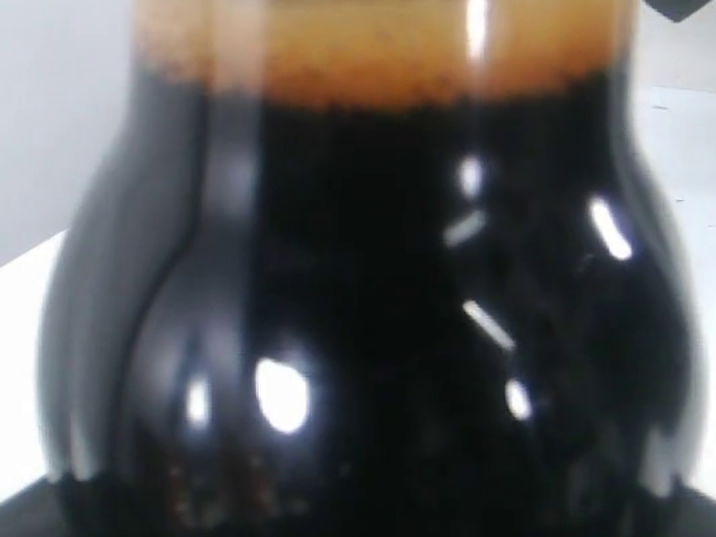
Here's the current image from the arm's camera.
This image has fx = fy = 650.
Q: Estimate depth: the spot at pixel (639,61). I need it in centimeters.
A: 67.7 centimeters.
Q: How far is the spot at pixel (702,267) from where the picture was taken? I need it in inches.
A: 15.6 inches.
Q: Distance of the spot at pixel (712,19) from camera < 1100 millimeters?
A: Yep.
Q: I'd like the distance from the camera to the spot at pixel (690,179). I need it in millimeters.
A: 479 millimeters.
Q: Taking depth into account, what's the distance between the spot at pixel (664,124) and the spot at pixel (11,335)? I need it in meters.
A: 0.523 meters.
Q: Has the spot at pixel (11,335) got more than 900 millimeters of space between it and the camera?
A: Nope.
